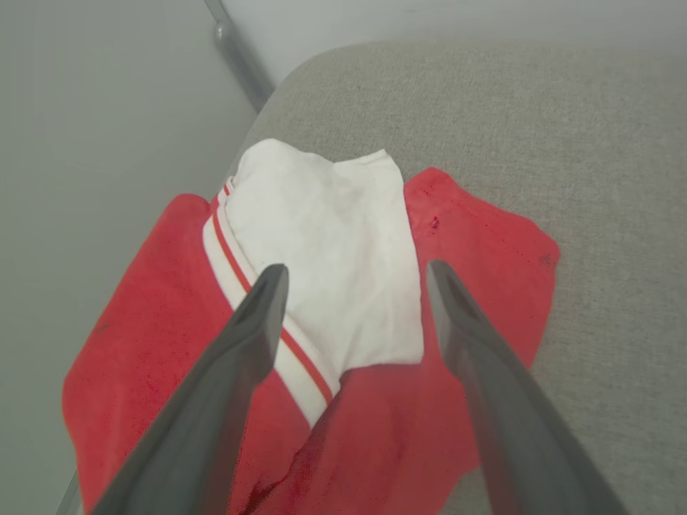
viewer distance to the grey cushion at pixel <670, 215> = 168 millimeters
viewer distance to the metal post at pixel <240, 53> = 590 millimeters
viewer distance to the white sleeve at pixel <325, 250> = 181 millimeters
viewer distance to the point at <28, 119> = 364 millimeters
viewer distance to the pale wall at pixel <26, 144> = 368 millimeters
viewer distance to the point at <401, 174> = 224 millimeters
